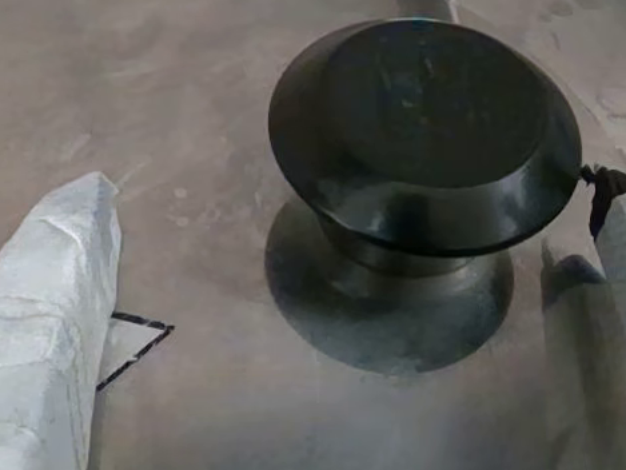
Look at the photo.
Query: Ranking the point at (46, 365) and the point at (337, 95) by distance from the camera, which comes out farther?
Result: the point at (337, 95)
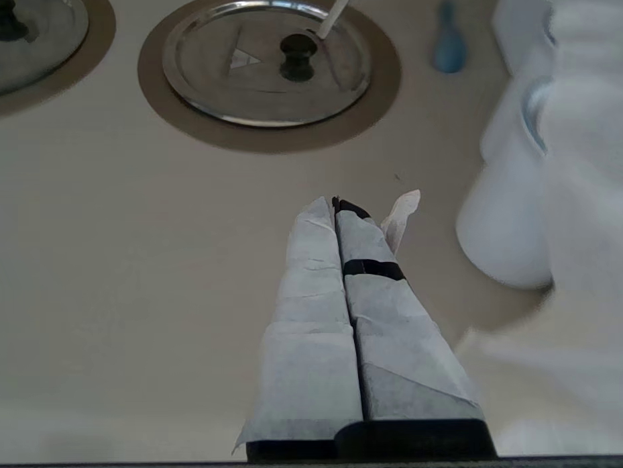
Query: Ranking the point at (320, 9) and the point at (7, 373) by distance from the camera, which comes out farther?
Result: the point at (320, 9)
